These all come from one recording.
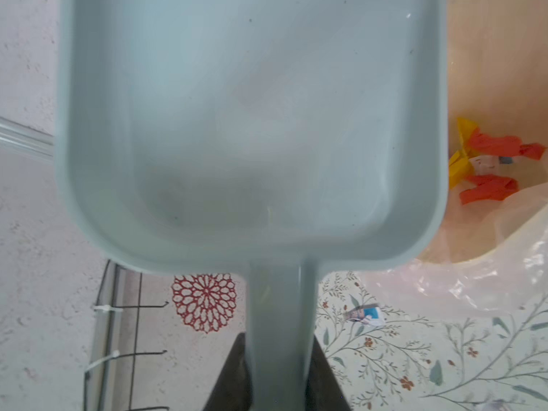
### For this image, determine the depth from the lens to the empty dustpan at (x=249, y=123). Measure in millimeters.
95 mm.

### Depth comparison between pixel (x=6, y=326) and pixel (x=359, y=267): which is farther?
Pixel (x=6, y=326).

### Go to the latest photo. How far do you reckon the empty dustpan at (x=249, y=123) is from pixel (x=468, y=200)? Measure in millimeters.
383 mm.

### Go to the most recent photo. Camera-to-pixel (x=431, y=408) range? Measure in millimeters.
361 mm.

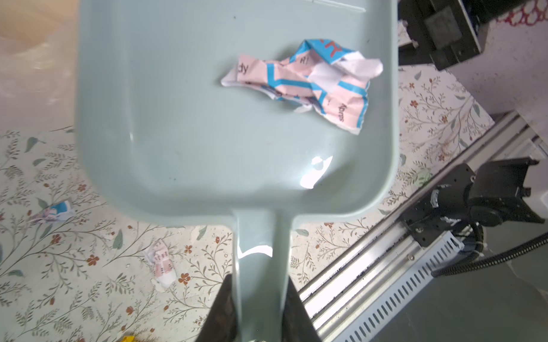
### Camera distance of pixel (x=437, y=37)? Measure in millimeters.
174 mm.

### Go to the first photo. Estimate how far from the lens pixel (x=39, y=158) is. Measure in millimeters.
461 mm.

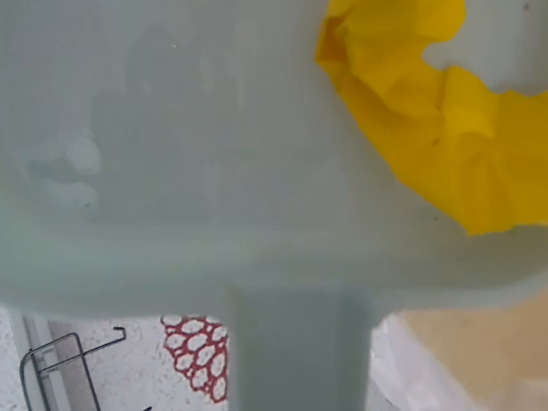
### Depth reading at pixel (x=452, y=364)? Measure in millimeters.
104 mm.

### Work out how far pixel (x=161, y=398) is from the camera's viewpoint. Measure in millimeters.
500 mm.

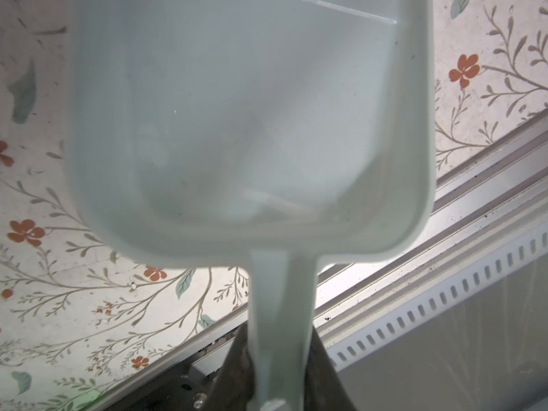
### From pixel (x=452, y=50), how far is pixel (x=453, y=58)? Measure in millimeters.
4 mm.

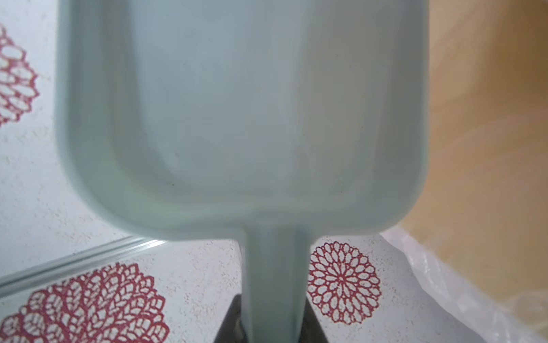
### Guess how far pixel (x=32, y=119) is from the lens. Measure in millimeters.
321 mm.

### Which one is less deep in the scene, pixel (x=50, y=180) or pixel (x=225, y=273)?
Pixel (x=50, y=180).

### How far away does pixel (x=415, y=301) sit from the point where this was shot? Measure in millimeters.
502 mm.

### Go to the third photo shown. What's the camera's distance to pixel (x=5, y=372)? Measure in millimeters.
471 mm.

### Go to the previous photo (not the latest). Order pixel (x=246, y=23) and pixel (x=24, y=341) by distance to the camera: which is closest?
Pixel (x=246, y=23).

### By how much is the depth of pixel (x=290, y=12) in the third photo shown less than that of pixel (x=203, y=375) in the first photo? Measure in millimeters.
380 mm.

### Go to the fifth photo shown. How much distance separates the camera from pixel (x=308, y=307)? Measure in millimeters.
84 mm.

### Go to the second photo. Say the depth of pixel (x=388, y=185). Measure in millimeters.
82 mm.

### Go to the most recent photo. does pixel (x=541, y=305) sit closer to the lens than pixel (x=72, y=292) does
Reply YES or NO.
YES.

